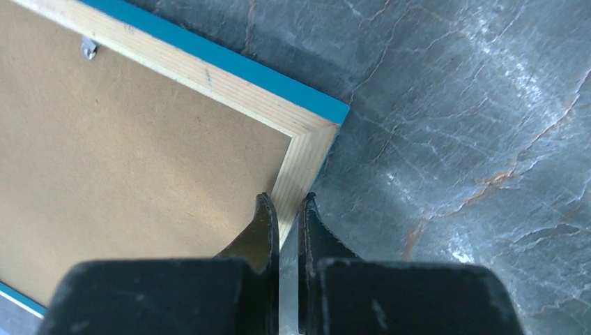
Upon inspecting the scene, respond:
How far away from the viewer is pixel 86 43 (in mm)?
158

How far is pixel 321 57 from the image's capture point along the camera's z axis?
0.13 metres

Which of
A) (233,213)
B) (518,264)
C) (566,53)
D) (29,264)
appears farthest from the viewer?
(29,264)

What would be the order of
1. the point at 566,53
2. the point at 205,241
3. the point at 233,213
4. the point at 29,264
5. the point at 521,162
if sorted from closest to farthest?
the point at 566,53
the point at 521,162
the point at 233,213
the point at 205,241
the point at 29,264

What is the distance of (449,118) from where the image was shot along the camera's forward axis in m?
0.12

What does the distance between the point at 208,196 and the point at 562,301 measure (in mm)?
194

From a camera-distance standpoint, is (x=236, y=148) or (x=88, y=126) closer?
(x=236, y=148)

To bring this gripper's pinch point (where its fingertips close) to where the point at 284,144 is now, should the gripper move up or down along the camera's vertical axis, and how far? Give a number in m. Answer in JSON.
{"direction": "up", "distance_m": 0.028}

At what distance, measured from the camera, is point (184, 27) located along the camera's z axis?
0.467 feet

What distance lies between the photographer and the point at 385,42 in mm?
117

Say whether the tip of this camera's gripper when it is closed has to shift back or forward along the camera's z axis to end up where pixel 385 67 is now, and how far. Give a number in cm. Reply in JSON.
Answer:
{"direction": "back", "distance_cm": 2.8}

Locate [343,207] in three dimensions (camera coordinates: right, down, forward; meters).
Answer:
(0.027, 0.021, 0.163)

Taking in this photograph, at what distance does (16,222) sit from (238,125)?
283mm

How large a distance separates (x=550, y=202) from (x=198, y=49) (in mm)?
167

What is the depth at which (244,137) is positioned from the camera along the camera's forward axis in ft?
0.51

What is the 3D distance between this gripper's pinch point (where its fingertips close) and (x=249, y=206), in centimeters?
3.8

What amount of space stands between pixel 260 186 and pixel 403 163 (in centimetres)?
7.6

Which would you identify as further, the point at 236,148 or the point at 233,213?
the point at 233,213

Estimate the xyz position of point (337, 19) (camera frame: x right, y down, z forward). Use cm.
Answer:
(1.7, -5.9, 11.9)

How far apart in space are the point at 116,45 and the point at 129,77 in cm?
1.9

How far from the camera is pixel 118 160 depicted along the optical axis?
7.70 inches

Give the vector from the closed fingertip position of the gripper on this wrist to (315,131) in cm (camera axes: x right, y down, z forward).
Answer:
(1.1, -3.3, -1.5)

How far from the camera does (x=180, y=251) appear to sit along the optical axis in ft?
0.72

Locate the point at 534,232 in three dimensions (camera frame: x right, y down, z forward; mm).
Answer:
(109, 29, 135)

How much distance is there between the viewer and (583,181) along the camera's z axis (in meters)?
0.12

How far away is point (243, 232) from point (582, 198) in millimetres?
136

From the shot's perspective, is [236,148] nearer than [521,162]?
No
